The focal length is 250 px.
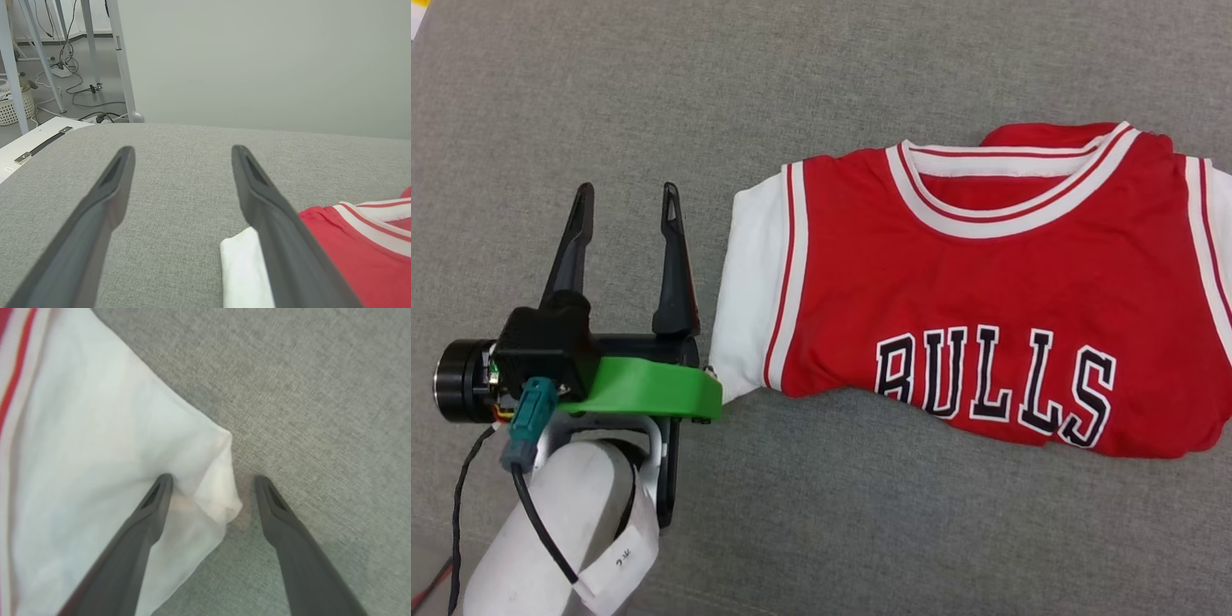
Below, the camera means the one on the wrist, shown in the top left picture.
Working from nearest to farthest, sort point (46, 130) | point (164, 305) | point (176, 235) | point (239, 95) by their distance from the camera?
point (164, 305), point (176, 235), point (239, 95), point (46, 130)

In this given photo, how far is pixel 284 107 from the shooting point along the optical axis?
1.954ft

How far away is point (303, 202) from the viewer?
26.1 cm

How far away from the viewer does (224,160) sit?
31.8cm

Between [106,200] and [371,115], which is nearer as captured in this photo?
[106,200]

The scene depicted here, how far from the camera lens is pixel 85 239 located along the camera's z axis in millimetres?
63

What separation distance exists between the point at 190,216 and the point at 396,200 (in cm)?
18.4

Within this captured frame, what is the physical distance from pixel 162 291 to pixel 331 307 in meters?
0.165

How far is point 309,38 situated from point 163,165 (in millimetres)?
403

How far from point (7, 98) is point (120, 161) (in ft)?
4.502

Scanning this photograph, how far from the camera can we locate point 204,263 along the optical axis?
0.208 meters

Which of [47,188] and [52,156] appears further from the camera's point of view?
[52,156]

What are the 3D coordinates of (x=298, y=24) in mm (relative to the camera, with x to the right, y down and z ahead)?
(180, -252, 482)

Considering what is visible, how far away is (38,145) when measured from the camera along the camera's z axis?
66.7 centimetres

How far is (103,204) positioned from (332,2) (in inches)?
21.44

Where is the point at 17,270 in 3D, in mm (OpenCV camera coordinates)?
(-165, 104, 198)

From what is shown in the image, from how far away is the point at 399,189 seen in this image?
279mm

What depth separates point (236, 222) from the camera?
24.0 cm

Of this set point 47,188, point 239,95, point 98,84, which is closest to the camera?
point 47,188

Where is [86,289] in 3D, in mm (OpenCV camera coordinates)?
(-30, 34, 59)

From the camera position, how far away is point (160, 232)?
23.0 cm

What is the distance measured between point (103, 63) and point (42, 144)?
58.70 inches
